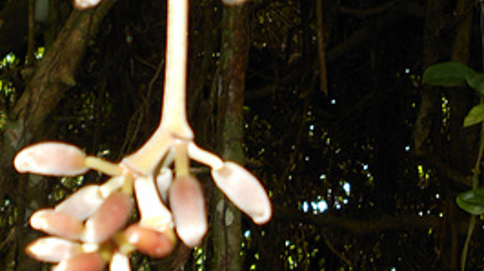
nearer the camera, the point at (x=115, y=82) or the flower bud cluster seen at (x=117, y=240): flower bud cluster seen at (x=117, y=240)
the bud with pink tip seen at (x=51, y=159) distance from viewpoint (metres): 0.54
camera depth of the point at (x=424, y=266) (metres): 1.86
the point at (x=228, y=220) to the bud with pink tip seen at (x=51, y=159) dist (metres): 0.87
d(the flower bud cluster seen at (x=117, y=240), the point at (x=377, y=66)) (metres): 1.47
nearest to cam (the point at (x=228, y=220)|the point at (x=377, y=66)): point at (x=228, y=220)
